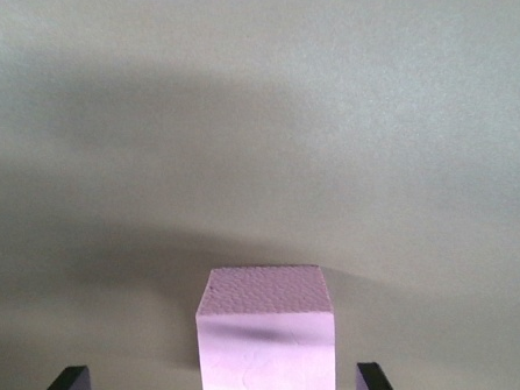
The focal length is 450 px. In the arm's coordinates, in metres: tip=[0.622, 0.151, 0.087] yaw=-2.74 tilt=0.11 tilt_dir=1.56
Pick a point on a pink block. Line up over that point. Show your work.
Pink block: at (265, 319)
Spot straight below the gripper: (231, 328)
Error right in the image ≈ 0.015 m
Error up in the image ≈ 0.003 m
Image right, in the arm's axes = (cos(yaw), sin(yaw)) = (cos(-2.74), sin(-2.74)) = (-0.920, -0.391)
Image up, in the arm's axes = (-sin(yaw), cos(yaw)) = (0.391, -0.920)
Move = error right × image right + error up × image up = 0.015 × (-0.920, -0.391) + 0.003 × (0.391, -0.920) = (-0.013, -0.009) m
Target = tip + move = (0.622, 0.151) + (-0.013, -0.009) = (0.609, 0.142) m
Length of the move = √((-0.013)² + (-0.009)²) = 0.016 m
Lined up already (within 0.02 m)? 0.016 < 0.02, so yes
